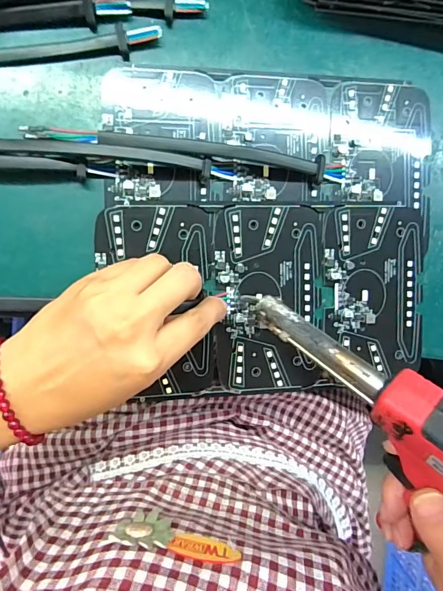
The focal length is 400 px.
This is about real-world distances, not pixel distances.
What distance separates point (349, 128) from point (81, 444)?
34.3cm

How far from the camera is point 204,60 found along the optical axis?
0.274 m

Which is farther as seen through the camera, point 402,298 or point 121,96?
point 402,298

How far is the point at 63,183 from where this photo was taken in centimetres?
26.6

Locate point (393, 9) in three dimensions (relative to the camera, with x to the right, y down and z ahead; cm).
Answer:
(12.2, -20.2, 28.3)

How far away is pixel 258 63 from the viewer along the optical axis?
28.0 cm

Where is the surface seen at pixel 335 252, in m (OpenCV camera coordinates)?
(0.083, -0.031, 0.291)

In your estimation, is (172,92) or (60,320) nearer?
(60,320)

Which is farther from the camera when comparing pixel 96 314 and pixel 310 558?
pixel 310 558

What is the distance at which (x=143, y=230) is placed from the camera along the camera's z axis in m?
0.270

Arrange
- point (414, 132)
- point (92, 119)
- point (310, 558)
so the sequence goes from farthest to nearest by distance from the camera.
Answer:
point (414, 132)
point (92, 119)
point (310, 558)

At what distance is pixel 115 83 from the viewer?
0.872ft

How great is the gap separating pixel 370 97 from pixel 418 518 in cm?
27.3

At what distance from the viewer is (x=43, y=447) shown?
0.370 m

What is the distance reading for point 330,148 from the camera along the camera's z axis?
0.289 metres

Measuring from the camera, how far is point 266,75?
280 mm

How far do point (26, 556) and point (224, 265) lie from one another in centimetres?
20.4

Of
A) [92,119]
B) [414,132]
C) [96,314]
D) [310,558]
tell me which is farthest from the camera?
[414,132]

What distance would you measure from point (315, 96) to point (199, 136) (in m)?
0.089

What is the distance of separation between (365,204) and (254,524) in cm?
24.0

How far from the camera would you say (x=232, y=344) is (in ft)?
0.934

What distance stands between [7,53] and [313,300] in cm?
26.0

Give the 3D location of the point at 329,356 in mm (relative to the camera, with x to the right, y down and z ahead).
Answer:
(61, 34, 224)
